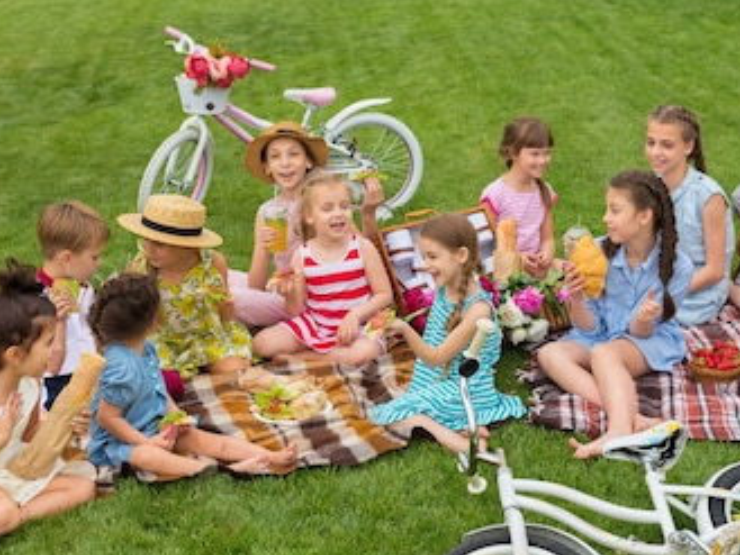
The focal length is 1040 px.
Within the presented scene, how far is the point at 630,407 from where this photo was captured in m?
4.59

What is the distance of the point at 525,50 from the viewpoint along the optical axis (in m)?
12.7

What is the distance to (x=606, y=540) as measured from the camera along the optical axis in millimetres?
3266

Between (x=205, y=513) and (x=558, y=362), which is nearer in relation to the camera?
(x=205, y=513)

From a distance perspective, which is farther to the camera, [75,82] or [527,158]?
[75,82]

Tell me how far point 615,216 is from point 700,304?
1.41 meters

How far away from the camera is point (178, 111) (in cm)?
1154

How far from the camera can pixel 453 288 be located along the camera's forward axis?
15.4 feet

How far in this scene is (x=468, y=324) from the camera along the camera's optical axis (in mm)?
4587

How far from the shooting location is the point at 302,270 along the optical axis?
5.65m

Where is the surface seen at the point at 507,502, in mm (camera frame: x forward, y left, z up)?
(3204, -421, -686)

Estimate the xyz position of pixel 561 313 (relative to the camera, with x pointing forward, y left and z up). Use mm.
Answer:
(5802, -1074, -204)

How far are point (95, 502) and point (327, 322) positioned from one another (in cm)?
175

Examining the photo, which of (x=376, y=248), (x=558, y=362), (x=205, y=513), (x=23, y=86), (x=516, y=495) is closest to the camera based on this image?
(x=516, y=495)

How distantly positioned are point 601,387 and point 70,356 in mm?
2422

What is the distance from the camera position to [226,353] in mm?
5599

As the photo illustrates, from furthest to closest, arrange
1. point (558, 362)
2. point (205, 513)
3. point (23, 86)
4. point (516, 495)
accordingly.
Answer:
point (23, 86)
point (558, 362)
point (205, 513)
point (516, 495)

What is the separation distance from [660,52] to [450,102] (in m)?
2.98

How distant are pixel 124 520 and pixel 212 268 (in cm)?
169

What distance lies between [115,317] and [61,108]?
809 cm

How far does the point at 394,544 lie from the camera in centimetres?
394

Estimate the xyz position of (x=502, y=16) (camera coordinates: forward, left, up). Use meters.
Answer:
(14.29, -1.85, 3.65)

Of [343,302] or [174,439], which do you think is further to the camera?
[343,302]
